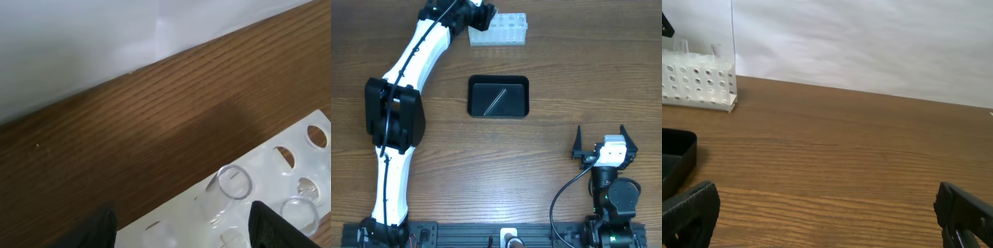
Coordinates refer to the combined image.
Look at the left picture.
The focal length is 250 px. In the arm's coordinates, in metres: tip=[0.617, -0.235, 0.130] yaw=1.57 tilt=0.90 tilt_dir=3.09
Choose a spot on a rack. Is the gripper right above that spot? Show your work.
Rack: pixel (276, 177)
Going straight down, the gripper lands at: (177, 222)
Error right in the image ≈ 0.060 m
Error up in the image ≈ 0.028 m
Image right, in the arm's axes = (cos(yaw), sin(yaw)) = (cos(1.57), sin(1.57)) = (0.001, 1.000)
Image up, in the arm's axes = (-sin(yaw), cos(yaw)) = (-1.000, 0.001)
Move = error right · image right + error up · image up = 0.060 · (0.001, 1.000) + 0.028 · (-1.000, 0.001) = (-0.028, 0.060) m
New position = tip + move = (0.617, -0.235) + (-0.028, 0.060) = (0.589, -0.175) m
Distance to move = √((-0.028)² + 0.060²) = 0.066 m
Lined up (within 0.02 m)? 0.066 ≥ 0.02, so no
